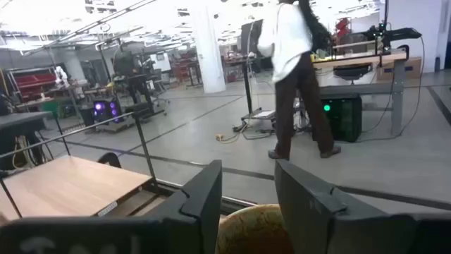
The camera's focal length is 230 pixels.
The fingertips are 164 millimeters off the work surface.
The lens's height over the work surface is 217 millimeters.
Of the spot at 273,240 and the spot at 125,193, the spot at 125,193 is lower.
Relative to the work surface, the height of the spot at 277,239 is 45 millimeters.
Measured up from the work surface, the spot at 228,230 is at 68 millimeters.
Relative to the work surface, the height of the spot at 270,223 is 63 millimeters.
